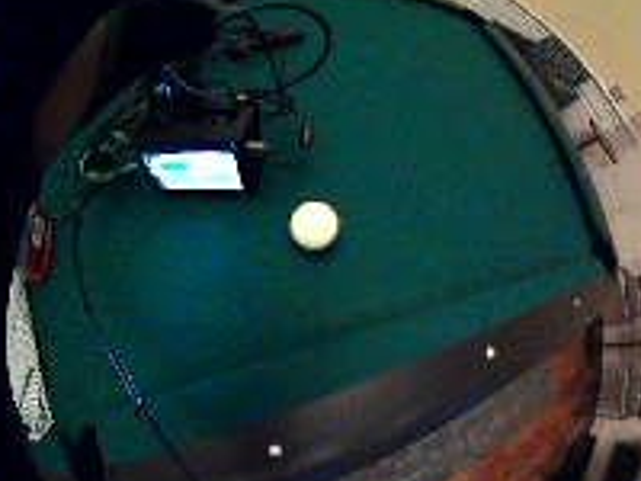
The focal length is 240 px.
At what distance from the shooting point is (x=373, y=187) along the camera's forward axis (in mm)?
323

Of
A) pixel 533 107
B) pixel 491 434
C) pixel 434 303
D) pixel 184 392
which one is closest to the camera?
pixel 184 392

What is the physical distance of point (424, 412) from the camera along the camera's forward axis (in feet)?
0.730

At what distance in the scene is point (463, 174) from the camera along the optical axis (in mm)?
355

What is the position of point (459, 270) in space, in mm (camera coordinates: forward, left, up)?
(301, -192, -36)

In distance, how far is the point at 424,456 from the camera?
3.243 ft

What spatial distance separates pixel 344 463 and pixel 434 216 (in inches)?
13.49

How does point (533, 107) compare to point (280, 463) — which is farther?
point (533, 107)

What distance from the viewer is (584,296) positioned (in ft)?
0.986

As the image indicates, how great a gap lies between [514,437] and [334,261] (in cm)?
210.3

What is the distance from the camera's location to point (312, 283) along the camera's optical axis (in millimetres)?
276

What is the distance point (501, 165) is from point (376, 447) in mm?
516

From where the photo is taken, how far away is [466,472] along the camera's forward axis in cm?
93.1

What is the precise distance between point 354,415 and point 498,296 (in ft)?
0.770

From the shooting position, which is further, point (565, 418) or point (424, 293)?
point (565, 418)

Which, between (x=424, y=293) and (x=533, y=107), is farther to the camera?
(x=533, y=107)

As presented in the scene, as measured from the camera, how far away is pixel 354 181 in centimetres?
32.3

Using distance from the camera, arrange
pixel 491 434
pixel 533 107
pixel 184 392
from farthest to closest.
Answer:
pixel 491 434
pixel 533 107
pixel 184 392

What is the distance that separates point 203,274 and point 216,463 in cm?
21.6

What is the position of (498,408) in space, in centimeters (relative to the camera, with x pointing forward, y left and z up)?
(107.3, -117.5, -110.1)

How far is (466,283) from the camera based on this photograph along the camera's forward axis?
0.975ft

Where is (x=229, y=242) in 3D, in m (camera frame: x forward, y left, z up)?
(0.285, 0.107, 0.001)

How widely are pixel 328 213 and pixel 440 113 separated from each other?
1.054ft
